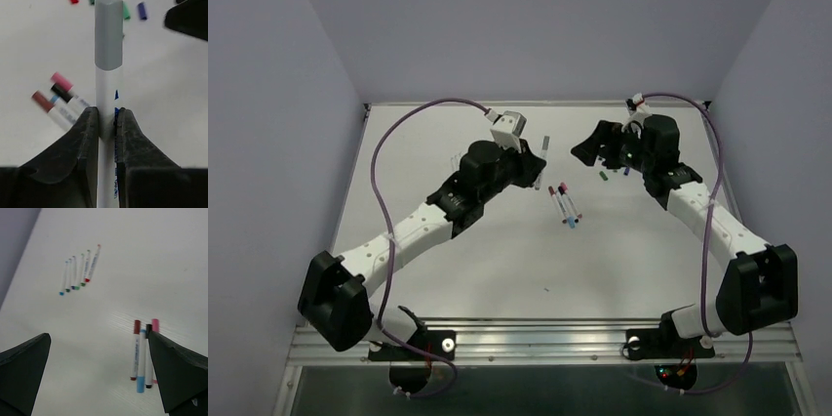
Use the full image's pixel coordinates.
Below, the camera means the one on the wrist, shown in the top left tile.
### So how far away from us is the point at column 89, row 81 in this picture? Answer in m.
About 0.424 meters.

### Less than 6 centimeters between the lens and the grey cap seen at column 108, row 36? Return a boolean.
False

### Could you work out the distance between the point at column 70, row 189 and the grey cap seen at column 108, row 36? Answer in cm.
About 8.4 centimeters.

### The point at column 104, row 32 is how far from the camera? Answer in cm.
About 12.6 centimeters.

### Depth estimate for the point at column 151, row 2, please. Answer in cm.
About 51.2 centimeters.

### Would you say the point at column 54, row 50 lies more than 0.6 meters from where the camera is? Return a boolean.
False

